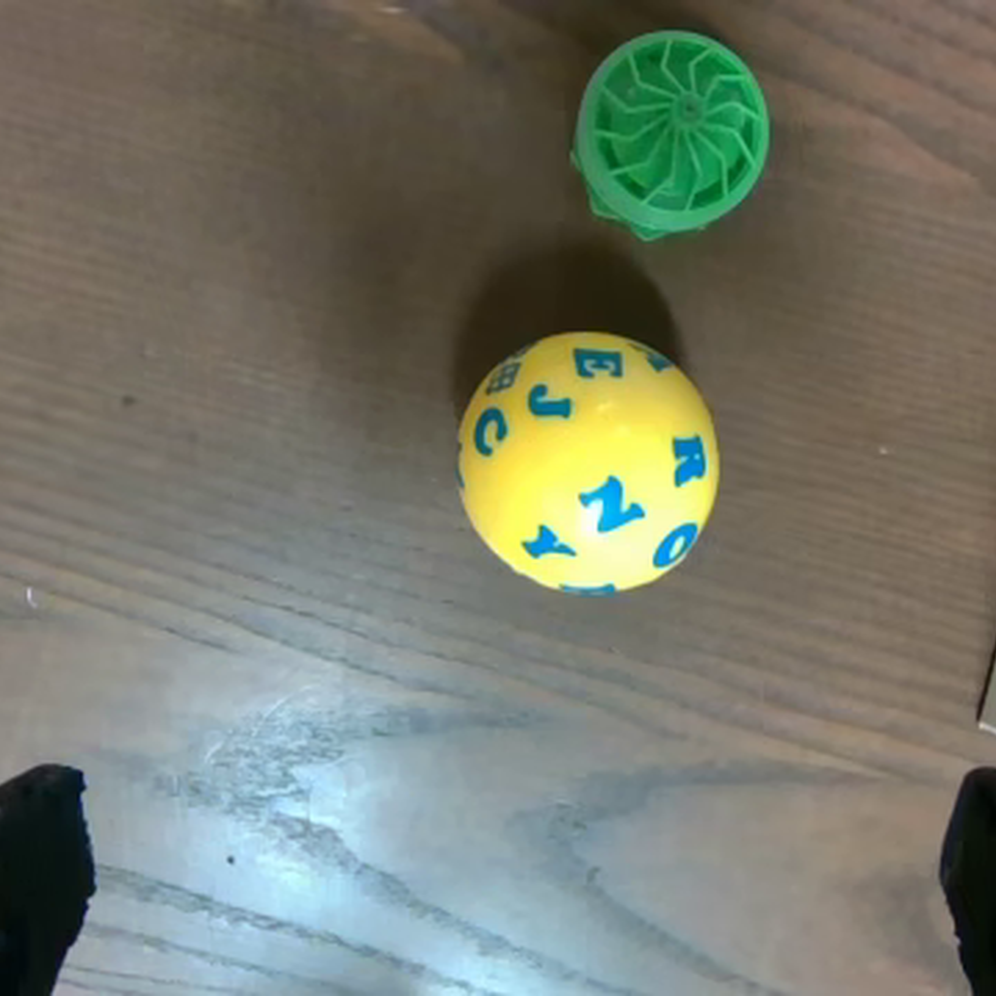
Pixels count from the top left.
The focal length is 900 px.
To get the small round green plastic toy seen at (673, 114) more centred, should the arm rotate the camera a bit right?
yes
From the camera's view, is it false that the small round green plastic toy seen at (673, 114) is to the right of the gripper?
no
